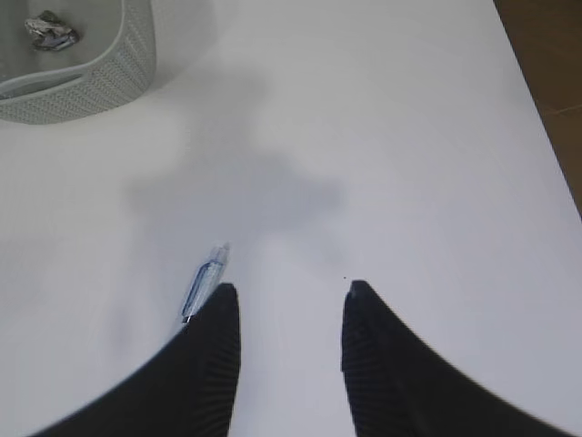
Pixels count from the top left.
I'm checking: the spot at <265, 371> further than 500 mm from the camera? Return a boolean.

false

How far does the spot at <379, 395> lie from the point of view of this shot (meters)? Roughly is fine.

approximately 0.08 m

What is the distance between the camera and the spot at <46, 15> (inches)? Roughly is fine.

approximately 15 in

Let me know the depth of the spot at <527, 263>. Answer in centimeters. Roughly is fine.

approximately 35 cm

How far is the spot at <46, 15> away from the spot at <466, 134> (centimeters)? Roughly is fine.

approximately 37 cm

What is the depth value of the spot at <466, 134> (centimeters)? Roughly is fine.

approximately 37 cm

